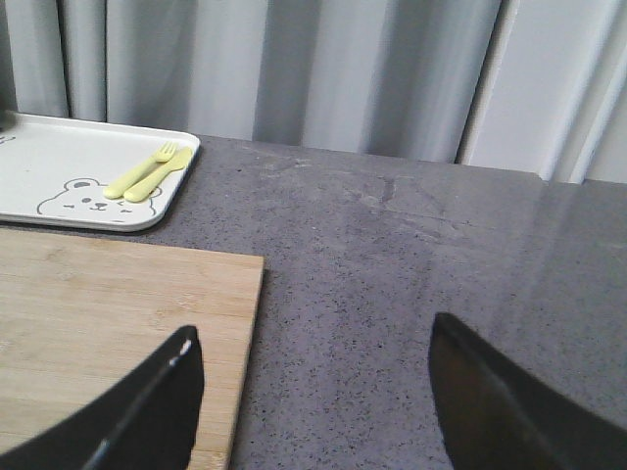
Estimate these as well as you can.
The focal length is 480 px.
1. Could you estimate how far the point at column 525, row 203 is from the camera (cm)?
65.6 cm
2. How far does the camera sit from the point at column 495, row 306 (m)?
0.445 m
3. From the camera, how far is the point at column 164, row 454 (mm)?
89 mm
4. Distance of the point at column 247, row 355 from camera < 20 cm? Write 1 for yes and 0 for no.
0
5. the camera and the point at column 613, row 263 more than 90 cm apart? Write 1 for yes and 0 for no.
0
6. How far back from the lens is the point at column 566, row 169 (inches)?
29.1 in
